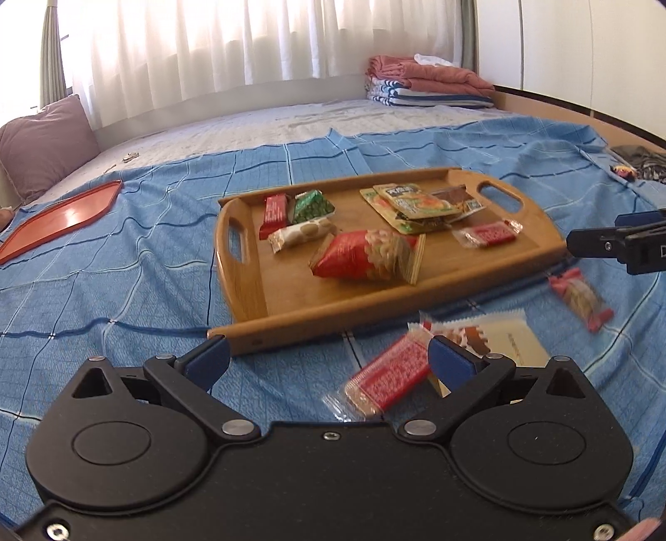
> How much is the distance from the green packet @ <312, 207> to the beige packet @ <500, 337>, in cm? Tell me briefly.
I get 24.1 cm.
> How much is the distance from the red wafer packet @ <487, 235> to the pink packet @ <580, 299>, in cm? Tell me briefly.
I get 12.1 cm.
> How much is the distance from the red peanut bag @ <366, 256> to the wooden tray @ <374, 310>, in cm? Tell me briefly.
I get 4.3 cm.
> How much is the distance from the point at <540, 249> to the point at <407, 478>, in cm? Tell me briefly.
I get 28.2 cm.
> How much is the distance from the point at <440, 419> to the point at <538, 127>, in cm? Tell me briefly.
I get 104.2 cm.
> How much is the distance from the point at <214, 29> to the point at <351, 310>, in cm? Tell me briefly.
I get 158.1 cm.
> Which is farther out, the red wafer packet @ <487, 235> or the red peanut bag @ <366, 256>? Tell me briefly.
The red wafer packet.
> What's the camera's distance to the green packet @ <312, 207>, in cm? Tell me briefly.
Roughly 34.4 cm.
